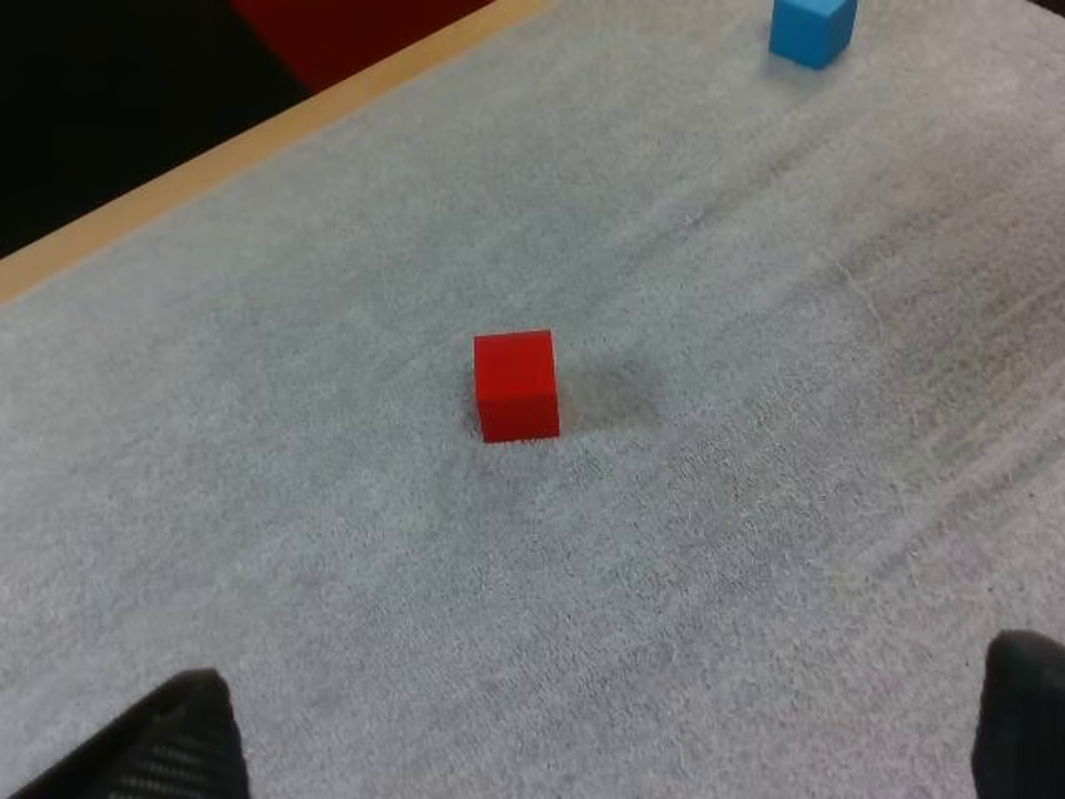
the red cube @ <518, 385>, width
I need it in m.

0.04 m

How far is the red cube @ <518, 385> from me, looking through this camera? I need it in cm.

47 cm

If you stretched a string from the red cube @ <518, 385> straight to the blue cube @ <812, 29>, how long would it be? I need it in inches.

13 in

